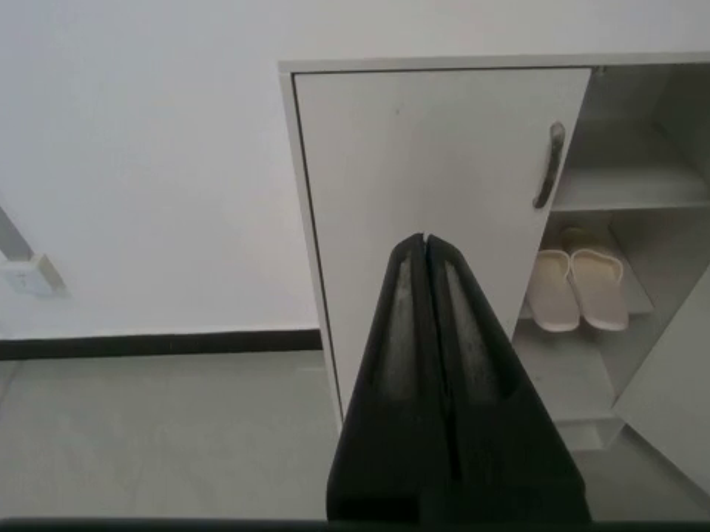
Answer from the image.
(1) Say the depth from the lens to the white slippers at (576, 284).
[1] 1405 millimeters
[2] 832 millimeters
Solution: [2]
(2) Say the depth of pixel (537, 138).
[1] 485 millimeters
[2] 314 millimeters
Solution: [1]
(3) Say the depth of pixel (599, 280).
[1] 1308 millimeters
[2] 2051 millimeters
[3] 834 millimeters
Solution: [3]
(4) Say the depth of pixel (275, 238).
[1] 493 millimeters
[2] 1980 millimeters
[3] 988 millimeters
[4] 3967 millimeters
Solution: [3]
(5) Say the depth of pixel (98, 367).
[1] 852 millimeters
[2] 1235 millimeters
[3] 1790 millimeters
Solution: [2]
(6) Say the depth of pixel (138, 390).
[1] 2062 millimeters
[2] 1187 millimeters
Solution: [2]
